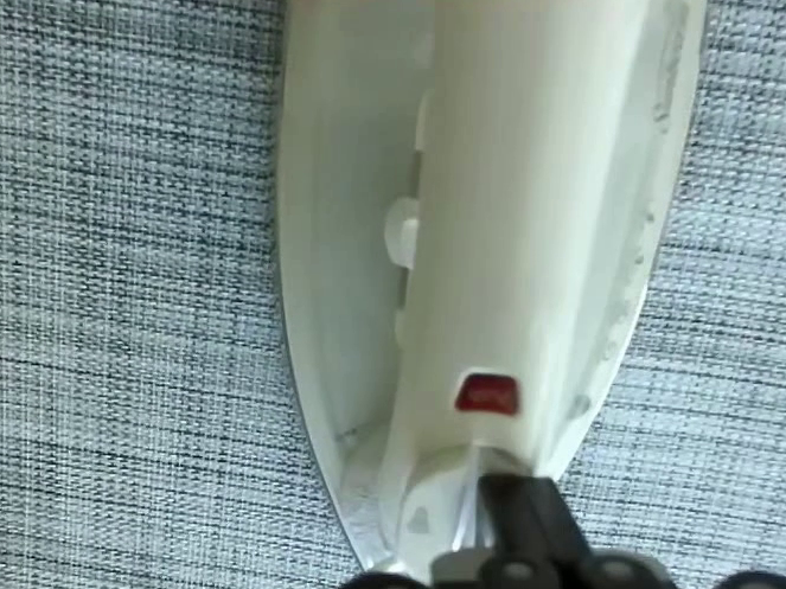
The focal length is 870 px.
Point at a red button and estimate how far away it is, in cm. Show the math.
Pixel: (487, 394)
Edge pixels: (458, 391), (518, 396)
Span in pixels = √((518 - 458)² + (396 - 391)²) = 60 px
Real span ≈ 1.1 cm
Depth = focal length · real span / span in pixels = 870 · 1.1 / 60 = 16.0 cm
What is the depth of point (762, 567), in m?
0.309
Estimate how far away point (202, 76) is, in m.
0.261
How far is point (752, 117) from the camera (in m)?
0.257
